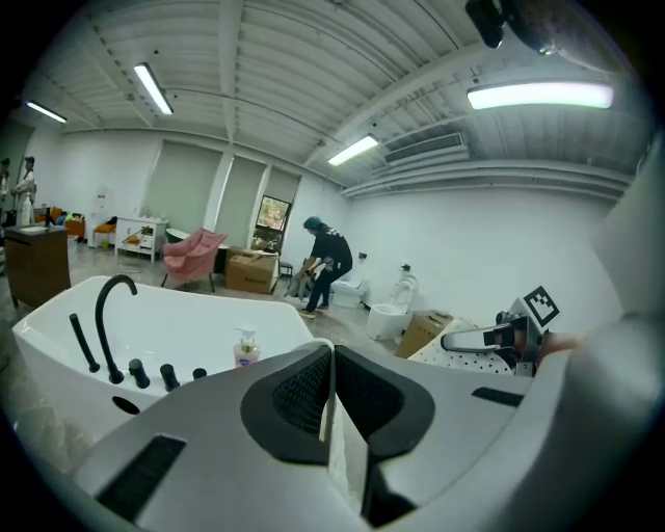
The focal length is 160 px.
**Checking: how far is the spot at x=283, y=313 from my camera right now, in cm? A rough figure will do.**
About 101cm from the camera.

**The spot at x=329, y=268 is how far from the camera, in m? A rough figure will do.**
That's 2.01m.

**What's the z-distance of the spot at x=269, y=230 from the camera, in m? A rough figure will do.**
Its depth is about 3.70m.

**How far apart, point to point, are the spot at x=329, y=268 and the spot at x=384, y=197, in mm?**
Approximately 2311mm.

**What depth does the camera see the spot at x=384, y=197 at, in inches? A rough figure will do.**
The camera is 127in from the spot at x=384, y=197.

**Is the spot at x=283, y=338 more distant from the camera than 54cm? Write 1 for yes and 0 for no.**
1

